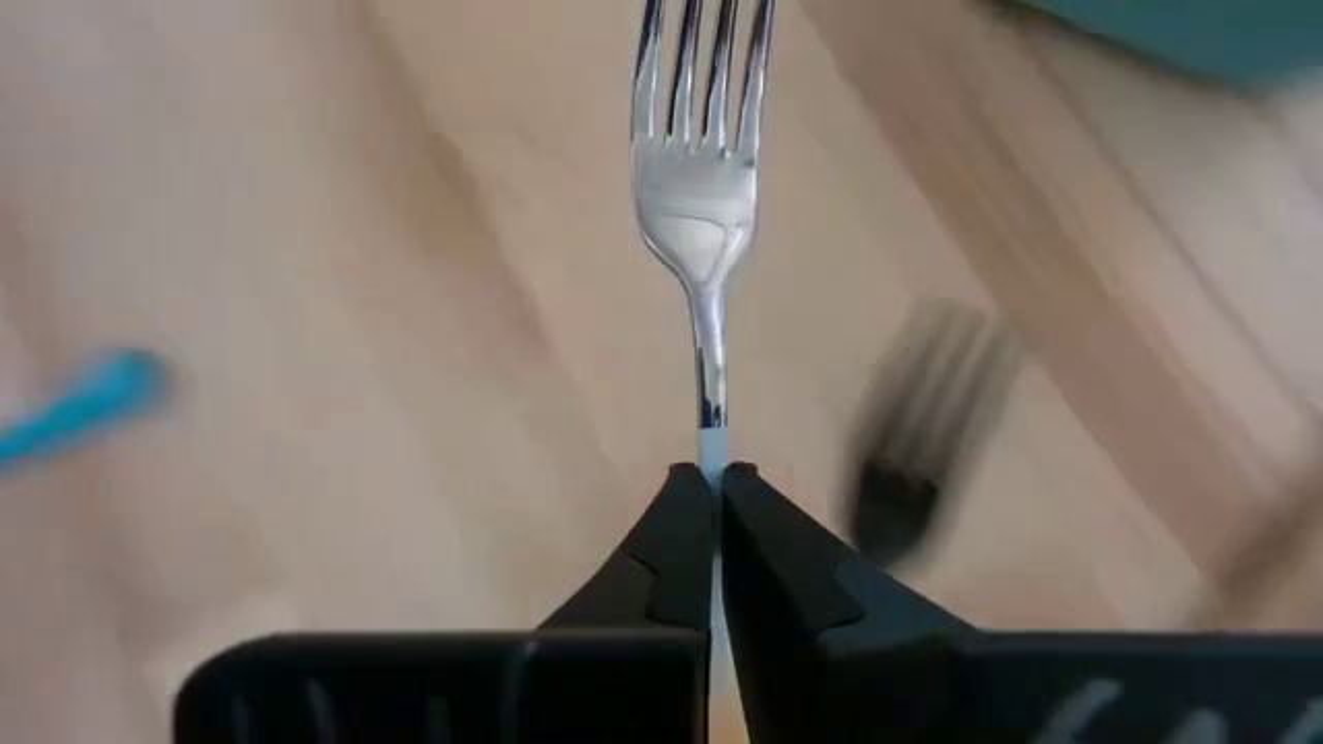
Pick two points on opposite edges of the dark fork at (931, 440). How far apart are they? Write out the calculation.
Physical size ≈ 2.8 cm
Endpoints: (869, 409), (967, 458)
Apparent size = √((967 - 869)² + (458 - 409)²) = 110 px
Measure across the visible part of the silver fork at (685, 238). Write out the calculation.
Physical size ≈ 1.7 cm
Endpoints: (643, 234), (748, 244)
Apparent size = √((748 - 643)² + (244 - 234)²) = 105 px
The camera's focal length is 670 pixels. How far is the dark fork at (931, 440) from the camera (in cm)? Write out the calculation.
Depth = focal length · physical size / apparent size = 670 · 2.8 / 110 = 17.1 cm
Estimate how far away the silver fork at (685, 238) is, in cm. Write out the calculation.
Depth = focal length · physical size / apparent size = 670 · 1.7 / 105 = 10.8 cm
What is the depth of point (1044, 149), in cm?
18.5
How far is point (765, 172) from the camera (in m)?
0.189
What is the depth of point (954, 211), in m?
0.184
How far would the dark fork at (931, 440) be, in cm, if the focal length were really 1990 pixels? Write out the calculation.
Depth = focal length · physical size / apparent size = 1990 · 2.8 / 110 = 50.7 cm
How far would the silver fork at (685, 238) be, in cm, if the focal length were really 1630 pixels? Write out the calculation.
Depth = focal length · physical size / apparent size = 1630 · 1.7 / 105 = 26.4 cm
